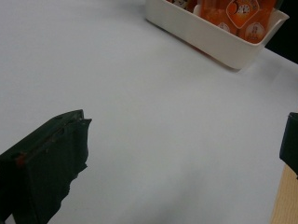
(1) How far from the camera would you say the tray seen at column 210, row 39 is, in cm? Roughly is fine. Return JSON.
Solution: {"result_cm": 32}
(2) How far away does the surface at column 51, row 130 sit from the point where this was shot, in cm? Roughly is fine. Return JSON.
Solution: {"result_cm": 7}
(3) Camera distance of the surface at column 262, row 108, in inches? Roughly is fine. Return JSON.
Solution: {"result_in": 11}
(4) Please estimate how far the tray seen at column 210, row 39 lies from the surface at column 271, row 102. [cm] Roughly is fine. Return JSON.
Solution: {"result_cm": 14}
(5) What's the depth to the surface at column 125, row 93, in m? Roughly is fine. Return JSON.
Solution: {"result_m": 0.22}
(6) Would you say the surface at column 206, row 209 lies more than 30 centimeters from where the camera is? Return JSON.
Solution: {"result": false}
